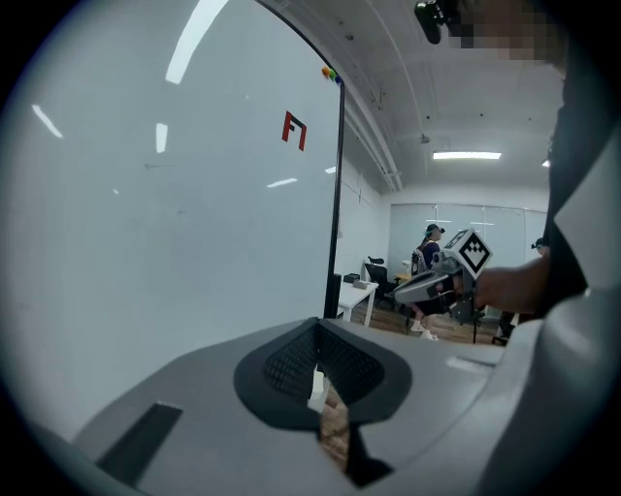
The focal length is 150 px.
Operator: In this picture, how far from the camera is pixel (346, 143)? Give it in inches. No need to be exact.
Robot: 81 in
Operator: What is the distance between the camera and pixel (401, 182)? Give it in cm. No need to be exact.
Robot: 284 cm
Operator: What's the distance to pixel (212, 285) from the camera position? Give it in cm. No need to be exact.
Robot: 14 cm
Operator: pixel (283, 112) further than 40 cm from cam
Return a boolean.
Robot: false
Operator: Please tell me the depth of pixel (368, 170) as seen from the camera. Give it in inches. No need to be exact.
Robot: 108 in
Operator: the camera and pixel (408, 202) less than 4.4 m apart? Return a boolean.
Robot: true
